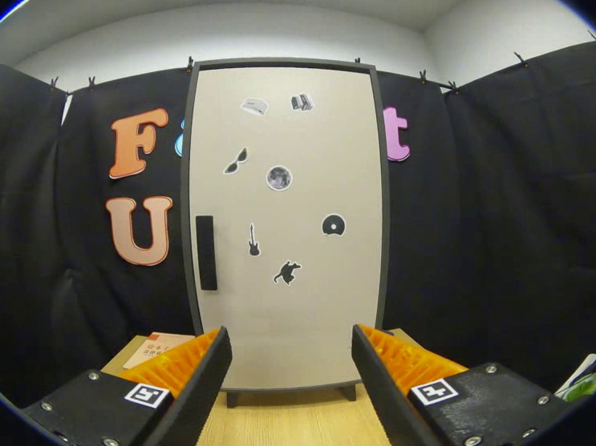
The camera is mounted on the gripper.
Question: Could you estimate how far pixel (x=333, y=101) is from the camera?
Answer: The camera is 43.5 centimeters from pixel (x=333, y=101).

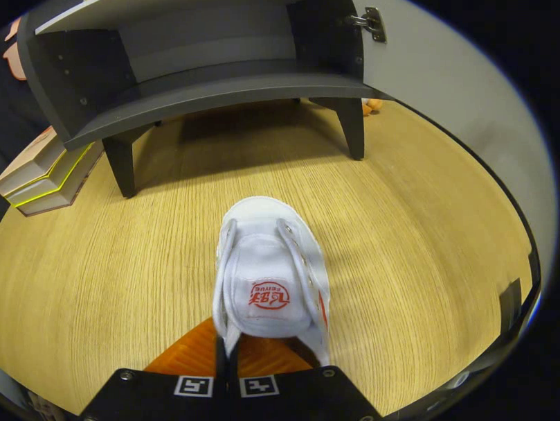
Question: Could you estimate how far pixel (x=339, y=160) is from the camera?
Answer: The camera is 27.8 centimeters from pixel (x=339, y=160).

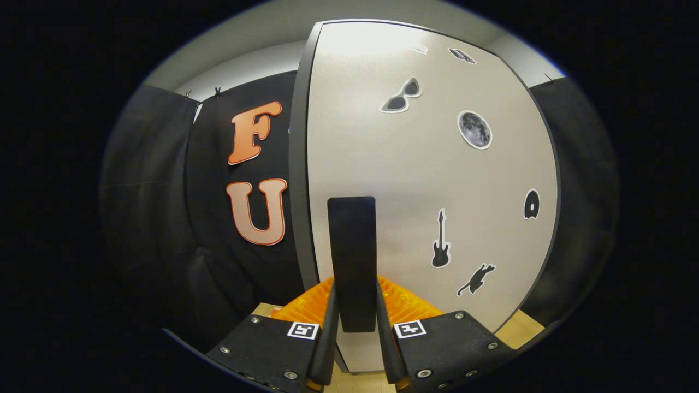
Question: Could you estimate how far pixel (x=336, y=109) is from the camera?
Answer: The camera is 13.0 centimeters from pixel (x=336, y=109).

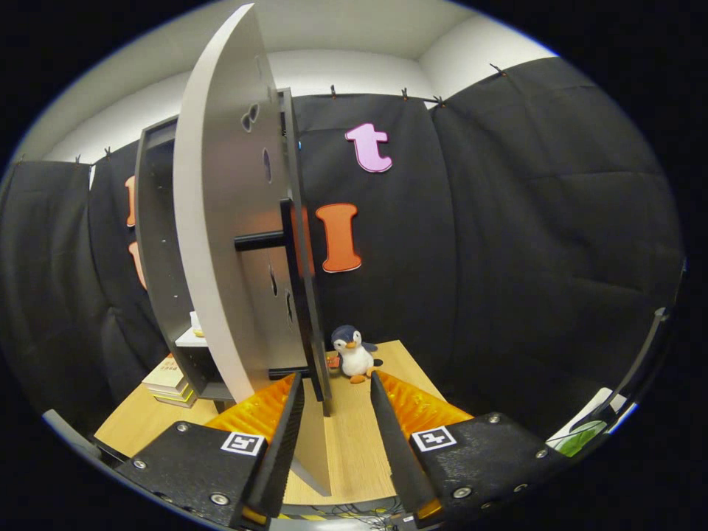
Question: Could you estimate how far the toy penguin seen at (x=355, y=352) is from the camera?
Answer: The camera is 70.8 centimeters from the toy penguin seen at (x=355, y=352).

